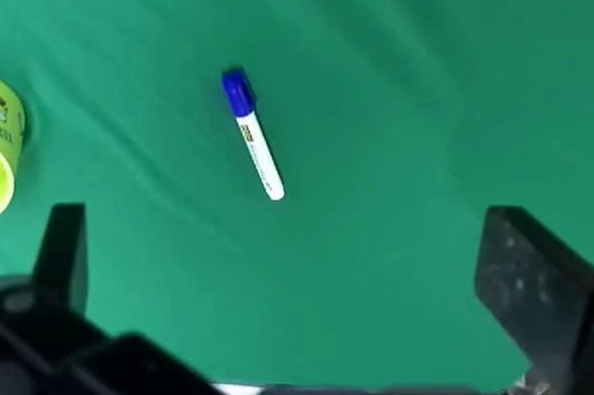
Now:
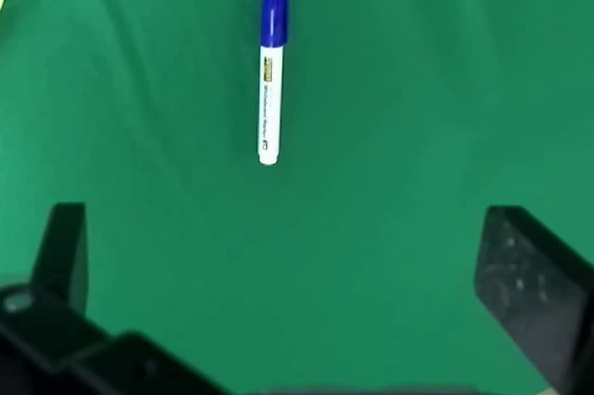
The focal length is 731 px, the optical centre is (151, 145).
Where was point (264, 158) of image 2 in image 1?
[273, 196]
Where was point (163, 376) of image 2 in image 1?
on the gripper
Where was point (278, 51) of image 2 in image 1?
[251, 117]
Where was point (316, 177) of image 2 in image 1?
[325, 194]
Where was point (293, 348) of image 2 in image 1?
[360, 323]
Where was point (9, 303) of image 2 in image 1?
on the gripper
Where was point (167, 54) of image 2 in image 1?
[164, 143]
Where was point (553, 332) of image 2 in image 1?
on the gripper
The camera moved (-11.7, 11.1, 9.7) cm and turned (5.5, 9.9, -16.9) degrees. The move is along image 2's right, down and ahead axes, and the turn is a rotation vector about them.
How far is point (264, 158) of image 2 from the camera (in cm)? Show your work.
Match in image 1: (273, 196)
Lens distortion: small
With the camera's turn undone = (273, 196) rotated by (-5.5, -9.9, 16.9) degrees = (118, 280)
Disparity in x = 118 − 264 = -146 px
Pixels from centre = 118 − 151 = -33 px
Depth = (focal length × move right − pixels from centre × move ahead) / disparity = (731 × (-11.7) − (-33) × 9.7) / (-146) = (-8552.7 − (-320.1)) / (-146) = -8232.6 / (-146) = 56.4 cm
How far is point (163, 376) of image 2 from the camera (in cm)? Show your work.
Match in image 1: it moves with the camera, so can't triangulate
Depth by eye ≈ 9.0 cm
